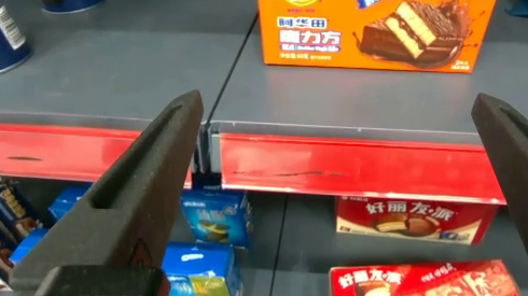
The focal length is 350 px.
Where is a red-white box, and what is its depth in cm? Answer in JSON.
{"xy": [418, 220], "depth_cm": 61.2}
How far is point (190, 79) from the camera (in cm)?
30.5
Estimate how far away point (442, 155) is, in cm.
24.7
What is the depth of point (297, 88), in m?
0.294
